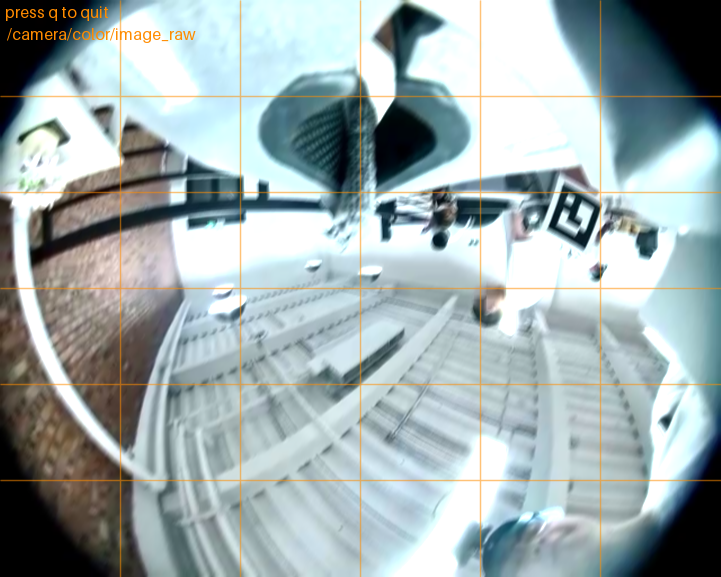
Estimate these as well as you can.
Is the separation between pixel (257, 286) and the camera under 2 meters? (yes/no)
no

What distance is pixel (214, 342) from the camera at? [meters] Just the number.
2.90

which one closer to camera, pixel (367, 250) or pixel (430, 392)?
pixel (430, 392)

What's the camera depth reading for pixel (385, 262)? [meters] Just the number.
5.18

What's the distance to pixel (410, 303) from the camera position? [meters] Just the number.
4.46

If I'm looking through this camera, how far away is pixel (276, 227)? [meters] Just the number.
5.37

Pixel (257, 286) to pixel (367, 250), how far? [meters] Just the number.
3.89

